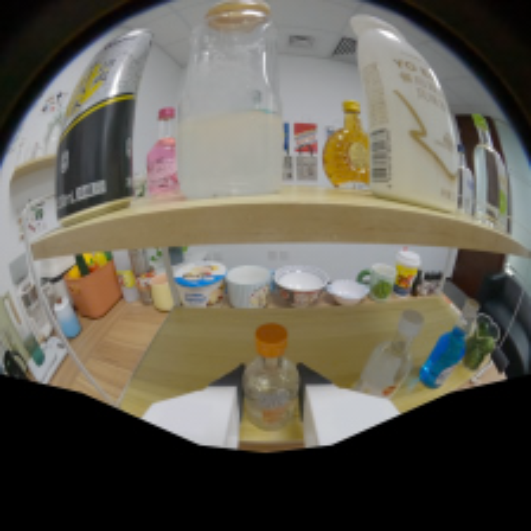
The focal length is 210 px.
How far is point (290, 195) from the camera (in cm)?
6.7
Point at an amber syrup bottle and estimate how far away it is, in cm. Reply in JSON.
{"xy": [347, 148], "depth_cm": 15.3}
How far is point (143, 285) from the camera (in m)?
0.535
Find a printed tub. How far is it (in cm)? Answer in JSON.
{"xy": [200, 285], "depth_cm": 48.5}
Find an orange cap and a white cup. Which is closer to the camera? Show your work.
Orange cap: pixel (271, 342), depth ≈ 8.9 cm
White cup: pixel (250, 285), depth ≈ 49.8 cm
Compare the depths: 8.9 < 49.8
Answer: orange cap
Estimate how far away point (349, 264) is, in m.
2.034
